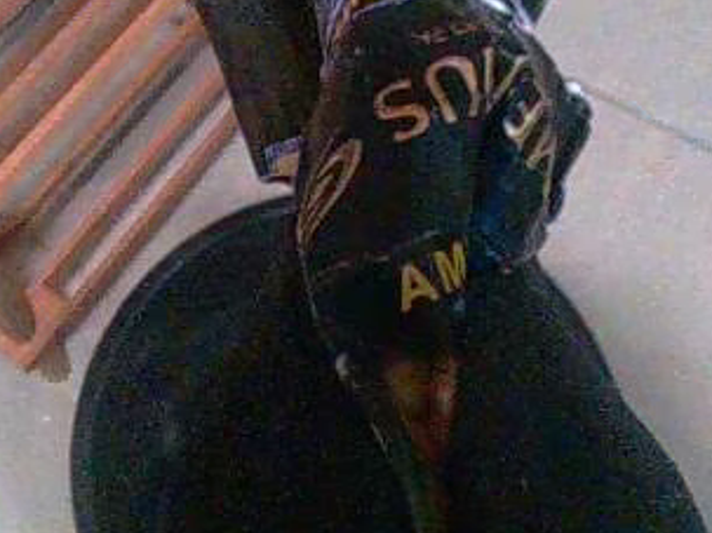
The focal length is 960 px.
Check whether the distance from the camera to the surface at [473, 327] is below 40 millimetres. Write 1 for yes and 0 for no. 0
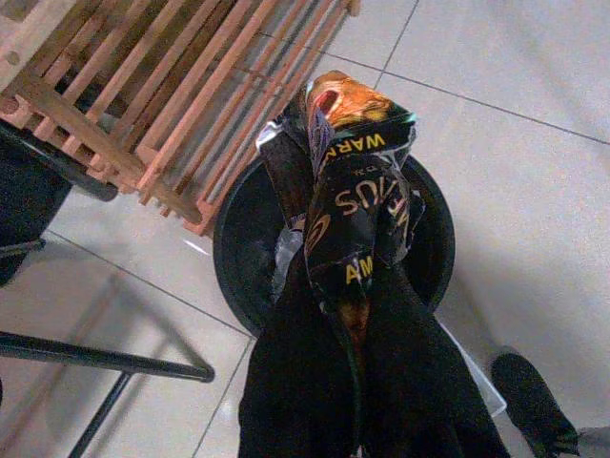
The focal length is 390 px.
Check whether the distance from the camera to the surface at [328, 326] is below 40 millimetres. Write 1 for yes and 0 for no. 0
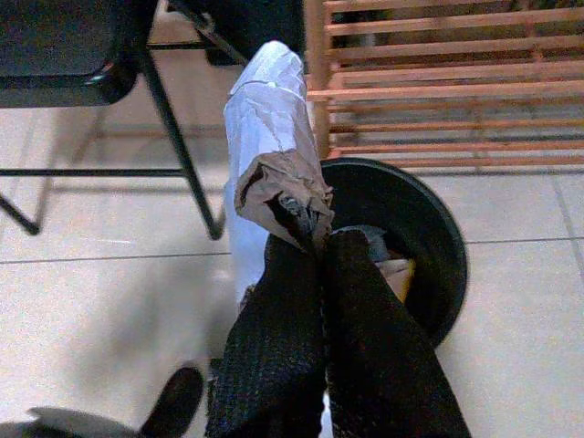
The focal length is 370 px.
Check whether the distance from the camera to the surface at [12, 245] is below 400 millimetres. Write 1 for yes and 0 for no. 0
